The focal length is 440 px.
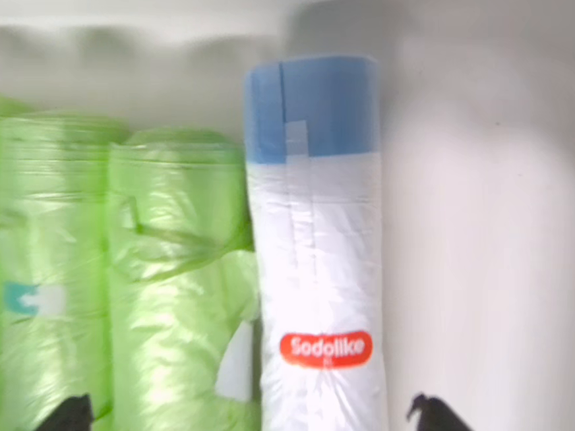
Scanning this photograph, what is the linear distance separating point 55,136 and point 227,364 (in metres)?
0.10

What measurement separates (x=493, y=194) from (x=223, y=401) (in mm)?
114

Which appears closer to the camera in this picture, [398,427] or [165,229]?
[165,229]

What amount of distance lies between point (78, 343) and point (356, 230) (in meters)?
0.10

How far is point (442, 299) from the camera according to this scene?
0.17 metres

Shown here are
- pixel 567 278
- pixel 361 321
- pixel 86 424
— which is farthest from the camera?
pixel 567 278

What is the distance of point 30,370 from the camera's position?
159mm

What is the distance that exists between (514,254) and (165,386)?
0.417 feet

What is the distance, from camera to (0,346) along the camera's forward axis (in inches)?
6.78

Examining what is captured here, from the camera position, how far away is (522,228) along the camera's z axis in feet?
0.53

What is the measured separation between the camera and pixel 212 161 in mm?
144

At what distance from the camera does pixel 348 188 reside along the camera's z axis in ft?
0.44

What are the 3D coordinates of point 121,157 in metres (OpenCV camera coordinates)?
(-0.058, -0.019, 0.148)

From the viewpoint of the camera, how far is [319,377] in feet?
0.47

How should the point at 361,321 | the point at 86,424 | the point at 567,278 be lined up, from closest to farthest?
the point at 86,424 → the point at 361,321 → the point at 567,278

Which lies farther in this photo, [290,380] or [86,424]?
[290,380]

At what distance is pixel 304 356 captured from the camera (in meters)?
0.14

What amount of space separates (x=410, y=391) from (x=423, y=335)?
0.02m

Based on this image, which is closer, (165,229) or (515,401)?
(165,229)

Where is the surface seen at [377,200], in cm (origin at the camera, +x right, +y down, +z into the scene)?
(2.7, -0.5, 13.7)

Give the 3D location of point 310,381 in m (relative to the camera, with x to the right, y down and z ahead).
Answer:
(0.006, 0.048, 0.145)

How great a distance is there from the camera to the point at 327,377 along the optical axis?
0.14m
